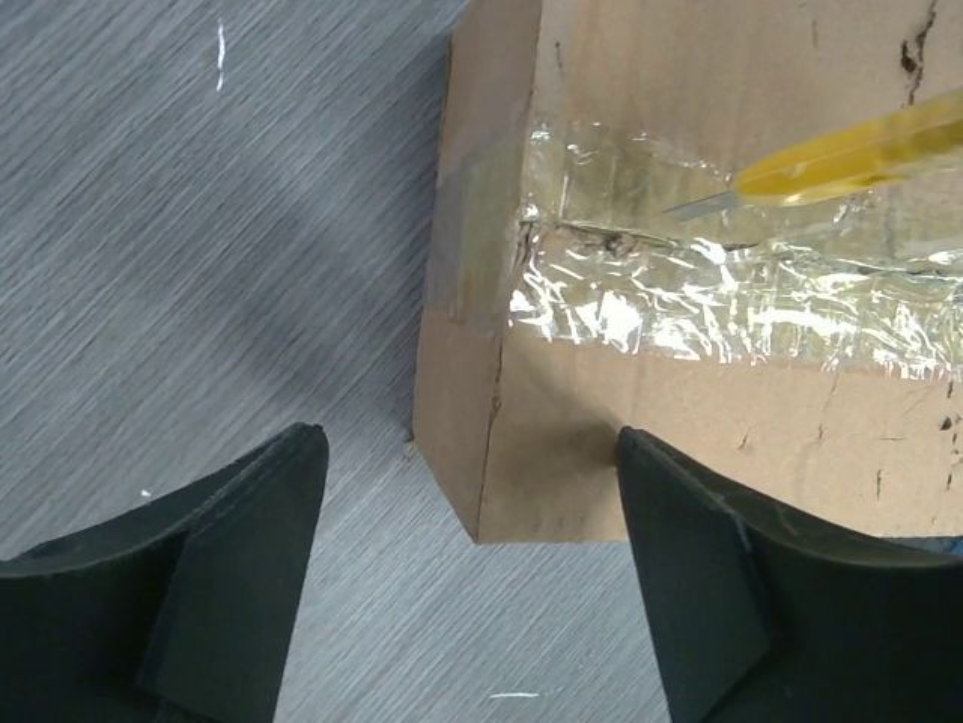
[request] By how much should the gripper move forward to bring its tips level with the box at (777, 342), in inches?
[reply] about 1.0 in
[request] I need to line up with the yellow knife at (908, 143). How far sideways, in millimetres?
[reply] 62 mm to the right
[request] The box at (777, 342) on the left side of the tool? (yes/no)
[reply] no
